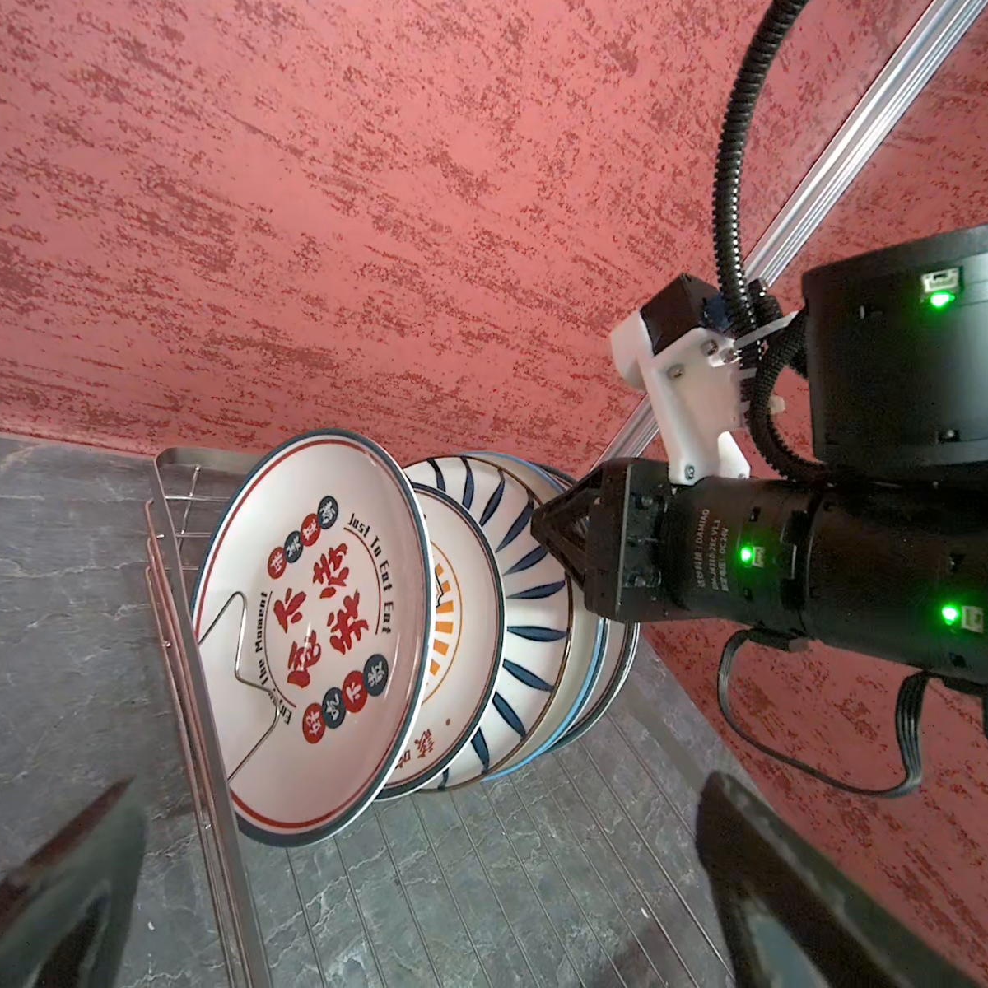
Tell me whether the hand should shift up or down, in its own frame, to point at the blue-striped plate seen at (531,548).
For pointing at the blue-striped plate seen at (531,548), the required vertical shift in the end effector's frame is down.
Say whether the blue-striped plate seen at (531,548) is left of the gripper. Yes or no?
no
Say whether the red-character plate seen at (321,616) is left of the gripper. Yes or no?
yes
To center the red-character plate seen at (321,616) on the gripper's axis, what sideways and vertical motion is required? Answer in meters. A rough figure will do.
It's 0.05 meters left and 0.11 meters down in the gripper's frame.
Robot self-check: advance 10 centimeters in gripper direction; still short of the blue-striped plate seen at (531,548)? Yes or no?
yes
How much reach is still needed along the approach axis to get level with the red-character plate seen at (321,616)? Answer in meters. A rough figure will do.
Still 0.18 meters.
